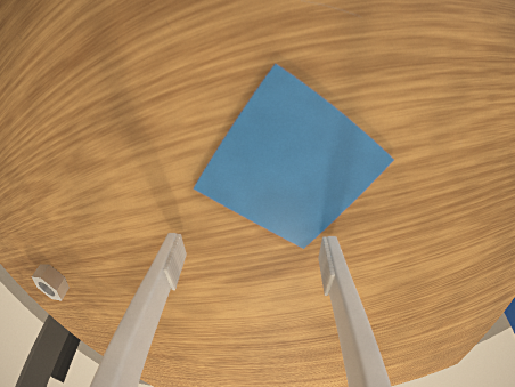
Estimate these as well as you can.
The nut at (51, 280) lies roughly 227 mm from the fingertips.
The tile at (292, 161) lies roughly 59 mm from the fingertips.
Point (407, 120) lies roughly 115 mm from the fingertips.
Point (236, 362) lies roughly 241 mm from the fingertips.
